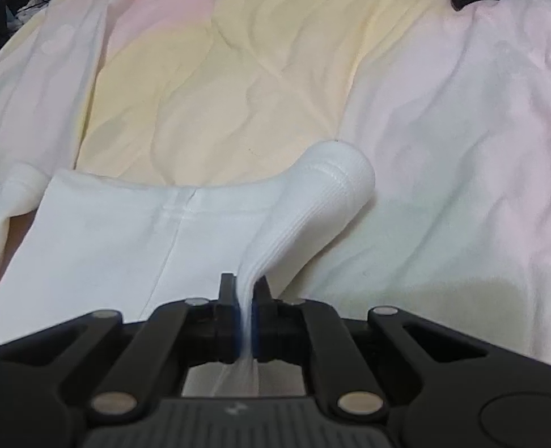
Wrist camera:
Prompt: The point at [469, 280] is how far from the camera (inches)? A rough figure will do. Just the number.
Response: 6

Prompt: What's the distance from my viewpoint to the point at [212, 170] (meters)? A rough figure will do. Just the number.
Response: 0.26

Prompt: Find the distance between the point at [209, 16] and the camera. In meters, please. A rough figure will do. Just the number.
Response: 0.37

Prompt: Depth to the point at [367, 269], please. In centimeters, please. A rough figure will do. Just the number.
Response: 19

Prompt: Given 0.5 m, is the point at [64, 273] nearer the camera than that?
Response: yes

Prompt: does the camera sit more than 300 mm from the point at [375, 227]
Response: no

